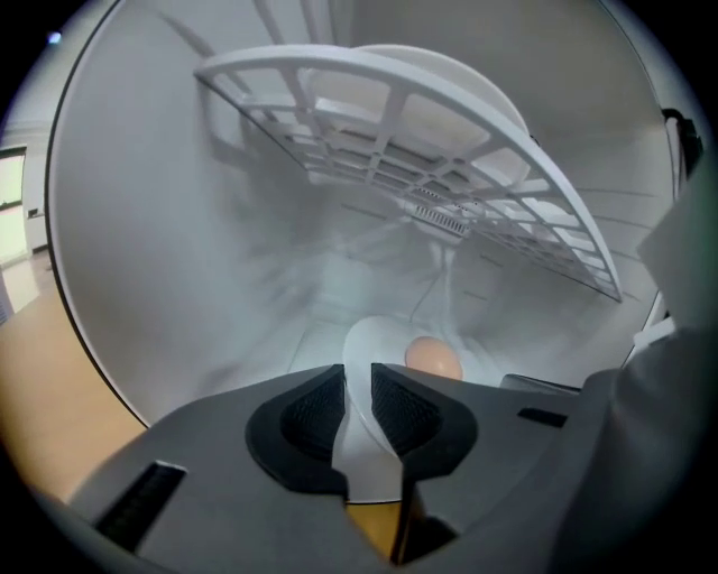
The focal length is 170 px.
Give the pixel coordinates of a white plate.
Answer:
(381, 340)

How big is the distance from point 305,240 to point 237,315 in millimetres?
124

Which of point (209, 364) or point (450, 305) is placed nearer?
point (209, 364)

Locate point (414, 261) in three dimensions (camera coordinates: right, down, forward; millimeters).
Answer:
(77, -29, 215)

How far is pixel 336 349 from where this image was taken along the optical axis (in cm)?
17.6

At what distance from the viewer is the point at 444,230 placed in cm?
20.0

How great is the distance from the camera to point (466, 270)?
21.9cm

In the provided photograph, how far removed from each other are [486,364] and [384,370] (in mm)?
235

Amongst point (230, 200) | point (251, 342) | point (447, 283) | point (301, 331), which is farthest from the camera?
point (447, 283)

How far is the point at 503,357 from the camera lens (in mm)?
210

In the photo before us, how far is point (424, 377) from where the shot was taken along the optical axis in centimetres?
7.5

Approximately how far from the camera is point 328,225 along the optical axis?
0.645ft

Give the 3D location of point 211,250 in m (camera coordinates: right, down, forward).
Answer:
(-0.069, -0.016, 0.067)

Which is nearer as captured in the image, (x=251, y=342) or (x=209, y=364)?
(x=209, y=364)

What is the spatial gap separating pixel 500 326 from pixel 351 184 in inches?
12.39

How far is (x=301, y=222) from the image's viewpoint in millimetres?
187

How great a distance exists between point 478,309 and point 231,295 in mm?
318

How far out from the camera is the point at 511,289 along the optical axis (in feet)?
0.724
